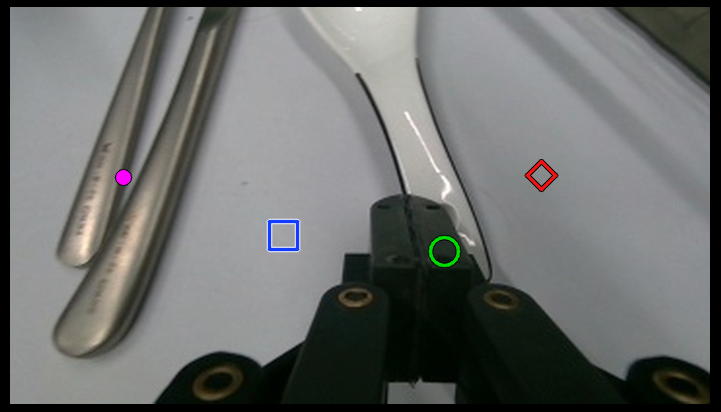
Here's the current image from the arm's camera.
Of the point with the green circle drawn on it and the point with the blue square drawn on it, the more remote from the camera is the point with the blue square drawn on it.
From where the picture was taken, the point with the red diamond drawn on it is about 11.9 cm away.
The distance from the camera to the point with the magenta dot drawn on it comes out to 13.1 cm.
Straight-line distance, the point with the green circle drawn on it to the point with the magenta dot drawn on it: 10.6 cm.
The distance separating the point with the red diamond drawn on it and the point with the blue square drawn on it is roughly 7.5 cm.
